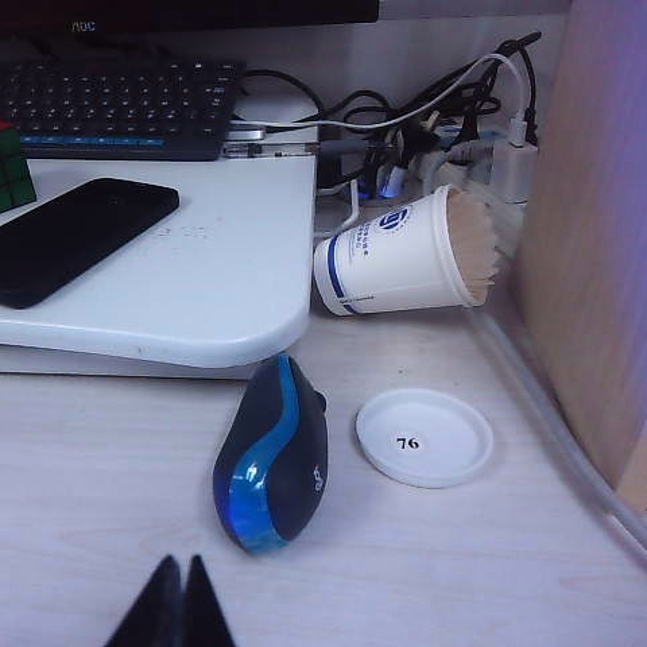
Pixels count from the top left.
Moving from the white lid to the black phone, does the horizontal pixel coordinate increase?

no

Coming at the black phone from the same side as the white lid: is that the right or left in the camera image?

right

